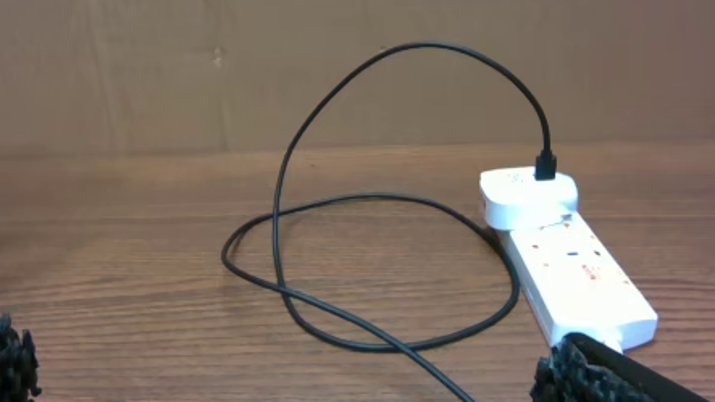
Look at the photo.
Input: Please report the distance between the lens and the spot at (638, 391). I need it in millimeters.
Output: 80 millimeters.
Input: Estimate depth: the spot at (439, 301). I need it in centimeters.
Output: The spot at (439, 301) sits about 39 centimeters away.
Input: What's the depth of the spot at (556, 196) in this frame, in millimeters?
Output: Depth: 411 millimeters.
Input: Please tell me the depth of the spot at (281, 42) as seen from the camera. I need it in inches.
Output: The spot at (281, 42) sits about 23 inches away.
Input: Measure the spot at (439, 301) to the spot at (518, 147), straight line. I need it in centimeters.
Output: I get 29 centimeters.
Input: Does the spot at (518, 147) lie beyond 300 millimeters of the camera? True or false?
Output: True
